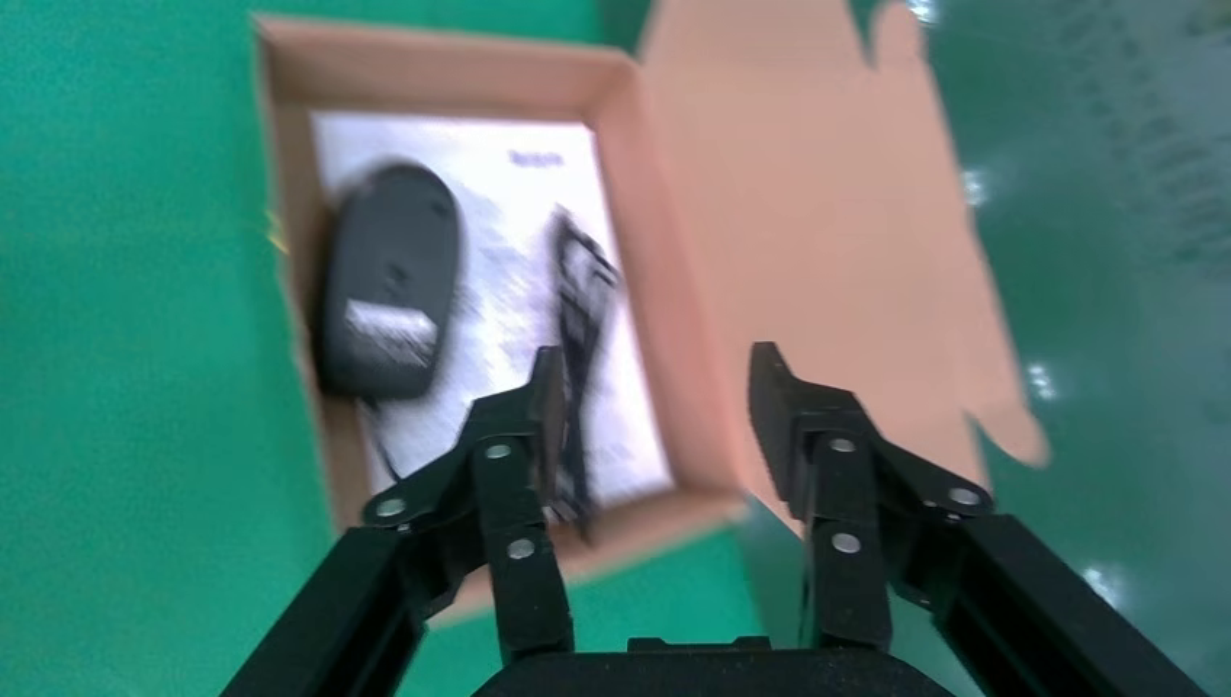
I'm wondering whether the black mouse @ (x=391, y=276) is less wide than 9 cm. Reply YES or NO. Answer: YES
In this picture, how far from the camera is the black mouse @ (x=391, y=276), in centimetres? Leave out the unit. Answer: 27.9
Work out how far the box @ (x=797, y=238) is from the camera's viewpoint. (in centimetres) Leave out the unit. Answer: 37.0
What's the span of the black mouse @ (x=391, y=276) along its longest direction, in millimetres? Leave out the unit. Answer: 110
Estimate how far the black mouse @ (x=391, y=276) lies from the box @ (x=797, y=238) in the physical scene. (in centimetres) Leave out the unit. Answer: 22.7
